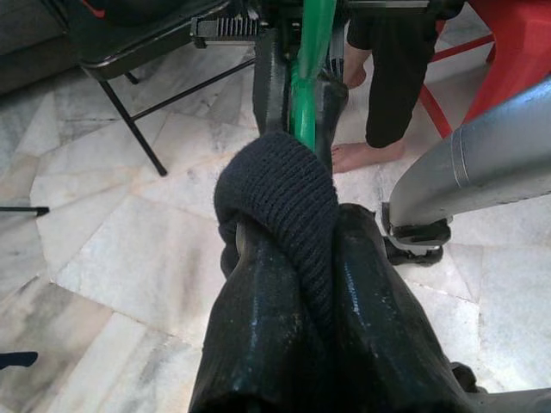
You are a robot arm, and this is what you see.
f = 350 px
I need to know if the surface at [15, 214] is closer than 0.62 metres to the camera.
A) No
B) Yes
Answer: A
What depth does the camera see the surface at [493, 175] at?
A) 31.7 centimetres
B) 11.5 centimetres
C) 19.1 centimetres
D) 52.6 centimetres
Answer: A
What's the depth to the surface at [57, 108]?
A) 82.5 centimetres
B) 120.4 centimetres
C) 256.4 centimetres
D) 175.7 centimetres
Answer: B
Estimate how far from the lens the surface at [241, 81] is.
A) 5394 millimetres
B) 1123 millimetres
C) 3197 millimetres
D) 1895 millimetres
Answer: B
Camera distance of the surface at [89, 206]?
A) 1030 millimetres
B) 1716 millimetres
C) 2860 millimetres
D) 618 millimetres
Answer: A
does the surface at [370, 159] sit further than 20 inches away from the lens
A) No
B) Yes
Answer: B
